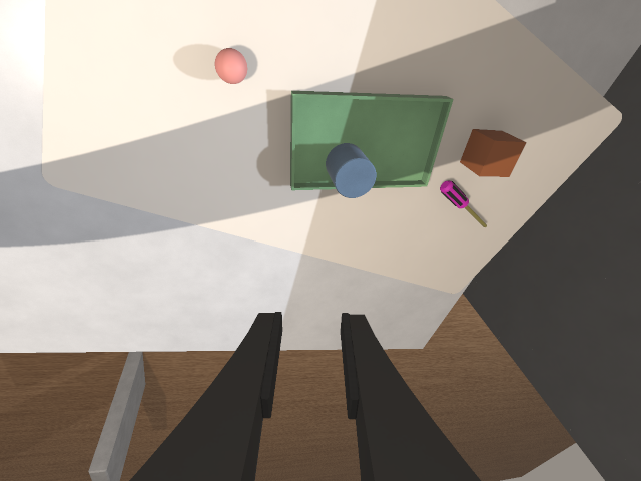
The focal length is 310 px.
[INFO] L/R offset from the gripper to point <123, 204>: left: 21 centimetres
[INFO] jaw tip to the block distance: 32 centimetres
[INFO] remaining stroke from fingertips to the cylinder: 22 centimetres
[INFO] TCP centering move for the tray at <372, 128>: right: 6 centimetres / up: 2 centimetres
[INFO] the screwdriver offset from the jaw tips along pointing direction: 28 centimetres
[INFO] gripper approach distance point <123, 204>: 23 centimetres
[INFO] the ball lateral position vs fingertips: left: 7 centimetres
[INFO] sideways alignment to the screwdriver: right: 18 centimetres
